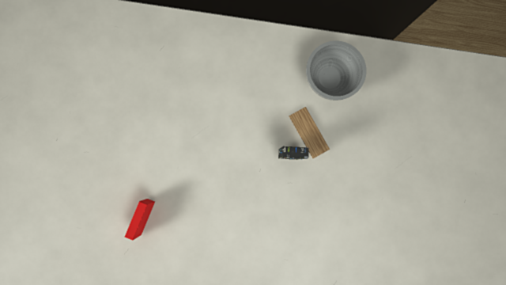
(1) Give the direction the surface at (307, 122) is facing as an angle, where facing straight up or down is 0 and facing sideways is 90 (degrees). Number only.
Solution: 0
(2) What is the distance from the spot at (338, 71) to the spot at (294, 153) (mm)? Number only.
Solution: 164
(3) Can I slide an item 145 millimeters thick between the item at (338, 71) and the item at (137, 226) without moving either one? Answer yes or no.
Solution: yes
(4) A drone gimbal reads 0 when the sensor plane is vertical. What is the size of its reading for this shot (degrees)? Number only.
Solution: 86
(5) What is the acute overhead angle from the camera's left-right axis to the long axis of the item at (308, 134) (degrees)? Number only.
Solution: 61
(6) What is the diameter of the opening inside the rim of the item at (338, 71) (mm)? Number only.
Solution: 74
